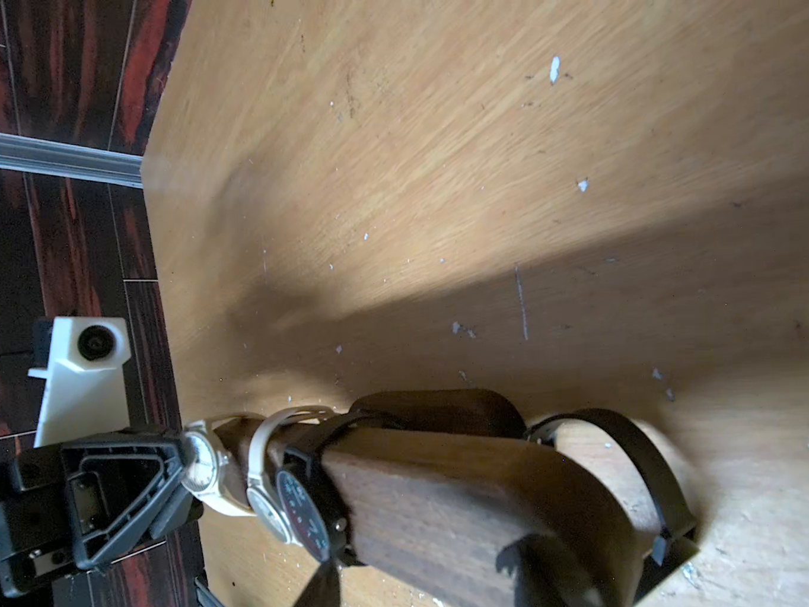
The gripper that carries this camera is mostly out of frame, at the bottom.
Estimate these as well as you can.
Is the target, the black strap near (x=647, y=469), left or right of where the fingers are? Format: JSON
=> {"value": "right"}
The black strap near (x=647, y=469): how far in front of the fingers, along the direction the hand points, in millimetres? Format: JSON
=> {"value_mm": 38}
